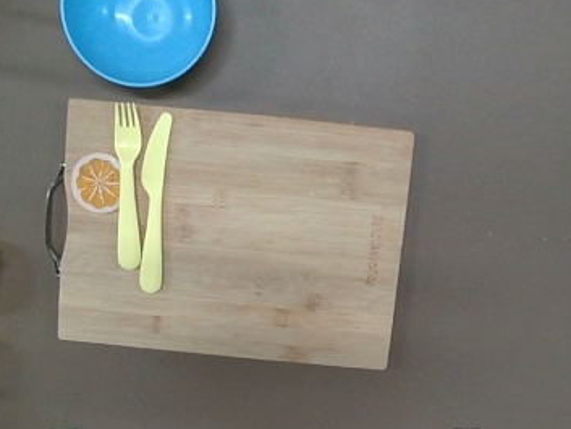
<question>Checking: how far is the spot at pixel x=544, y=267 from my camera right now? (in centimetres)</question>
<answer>Roughly 61.9 cm.</answer>
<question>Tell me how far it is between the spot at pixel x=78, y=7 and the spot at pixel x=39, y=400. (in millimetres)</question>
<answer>Best guess: 394 mm.</answer>
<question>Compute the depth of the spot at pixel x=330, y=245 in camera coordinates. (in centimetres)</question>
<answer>Its depth is about 60.6 cm.</answer>
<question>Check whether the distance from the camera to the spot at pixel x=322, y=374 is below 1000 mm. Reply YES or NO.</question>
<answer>YES.</answer>
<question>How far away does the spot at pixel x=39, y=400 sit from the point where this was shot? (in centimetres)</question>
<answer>Somewhere near 65.5 cm.</answer>
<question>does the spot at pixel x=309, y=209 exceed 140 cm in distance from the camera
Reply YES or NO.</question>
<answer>NO.</answer>
